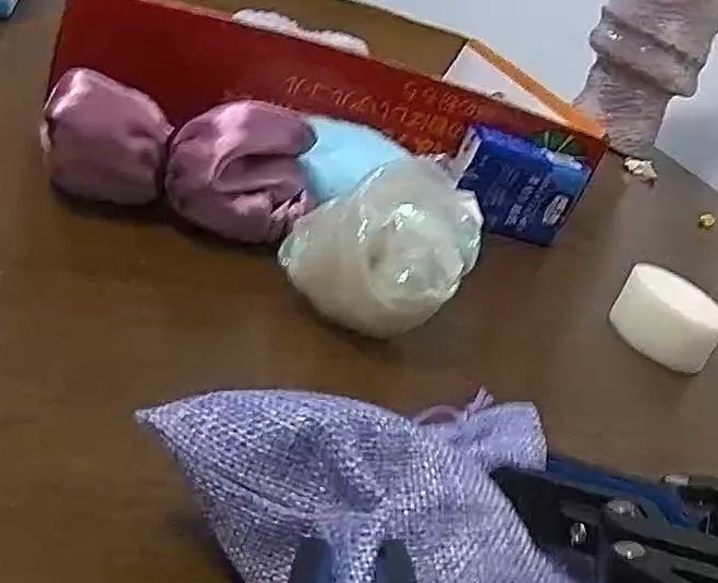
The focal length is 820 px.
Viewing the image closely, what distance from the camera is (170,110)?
401 mm

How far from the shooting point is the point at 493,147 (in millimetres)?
432

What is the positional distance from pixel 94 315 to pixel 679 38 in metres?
0.765

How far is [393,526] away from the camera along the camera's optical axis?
164 mm

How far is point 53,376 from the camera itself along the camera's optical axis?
22.1cm

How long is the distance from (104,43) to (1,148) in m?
0.076

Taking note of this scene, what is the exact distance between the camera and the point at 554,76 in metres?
1.368

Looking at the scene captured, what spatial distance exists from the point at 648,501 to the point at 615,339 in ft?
0.701

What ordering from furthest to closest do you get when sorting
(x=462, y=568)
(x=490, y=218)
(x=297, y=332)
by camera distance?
(x=490, y=218) → (x=297, y=332) → (x=462, y=568)

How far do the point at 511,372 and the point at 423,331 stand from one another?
0.130 feet

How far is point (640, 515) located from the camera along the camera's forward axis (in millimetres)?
186

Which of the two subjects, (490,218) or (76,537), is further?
(490,218)

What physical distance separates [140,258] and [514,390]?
0.152 metres

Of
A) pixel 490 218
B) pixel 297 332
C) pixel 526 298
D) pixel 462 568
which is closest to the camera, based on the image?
pixel 462 568

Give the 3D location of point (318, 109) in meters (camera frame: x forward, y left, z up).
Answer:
(0.422, 0.021, 0.096)

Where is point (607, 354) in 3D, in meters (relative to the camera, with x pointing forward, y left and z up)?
(0.378, -0.119, -0.029)

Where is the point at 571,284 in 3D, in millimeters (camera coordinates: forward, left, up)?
(443, -118, 5)

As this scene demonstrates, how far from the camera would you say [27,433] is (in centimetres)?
19.7

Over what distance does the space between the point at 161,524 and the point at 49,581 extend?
0.115ft

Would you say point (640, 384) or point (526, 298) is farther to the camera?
point (526, 298)

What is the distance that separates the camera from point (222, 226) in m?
0.320

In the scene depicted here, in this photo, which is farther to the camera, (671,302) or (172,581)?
(671,302)

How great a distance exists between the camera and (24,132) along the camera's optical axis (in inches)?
13.97
